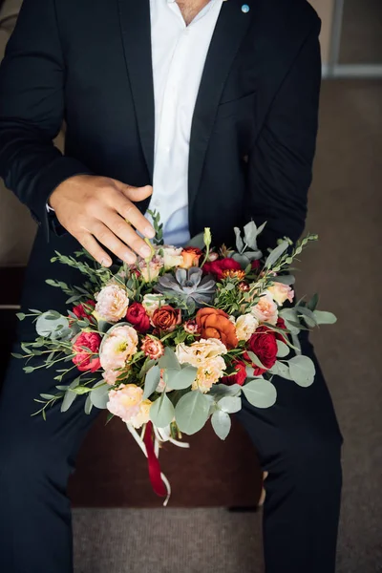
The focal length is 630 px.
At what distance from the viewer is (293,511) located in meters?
1.31

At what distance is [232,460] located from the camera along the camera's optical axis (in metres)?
1.58

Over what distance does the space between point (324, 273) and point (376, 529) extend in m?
1.04

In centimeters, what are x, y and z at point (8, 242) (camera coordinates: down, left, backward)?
(-13, 53, -183)

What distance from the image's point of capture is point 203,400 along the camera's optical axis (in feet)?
3.34

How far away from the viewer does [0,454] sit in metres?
1.24

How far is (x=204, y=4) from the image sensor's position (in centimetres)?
137

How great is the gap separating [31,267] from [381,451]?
1152 millimetres

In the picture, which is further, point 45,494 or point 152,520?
point 152,520

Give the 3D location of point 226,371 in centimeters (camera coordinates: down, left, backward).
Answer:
(15, -6, -108)

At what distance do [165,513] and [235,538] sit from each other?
0.64 ft

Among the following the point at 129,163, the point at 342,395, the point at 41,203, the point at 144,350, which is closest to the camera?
the point at 144,350

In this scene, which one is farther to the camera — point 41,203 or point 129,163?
point 129,163

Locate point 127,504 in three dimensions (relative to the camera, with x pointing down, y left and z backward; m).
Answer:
(0.58, 0.17, -1.67)

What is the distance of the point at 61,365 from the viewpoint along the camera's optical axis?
4.39 ft

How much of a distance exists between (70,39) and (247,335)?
2.50ft

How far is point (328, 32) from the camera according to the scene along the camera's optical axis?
3582mm

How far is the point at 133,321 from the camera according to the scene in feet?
3.51

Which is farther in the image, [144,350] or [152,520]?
[152,520]

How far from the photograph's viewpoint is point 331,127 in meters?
3.20

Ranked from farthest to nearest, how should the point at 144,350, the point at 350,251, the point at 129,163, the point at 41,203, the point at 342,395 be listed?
the point at 350,251
the point at 342,395
the point at 129,163
the point at 41,203
the point at 144,350

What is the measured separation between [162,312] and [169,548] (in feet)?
2.78

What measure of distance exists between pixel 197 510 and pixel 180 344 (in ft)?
2.78
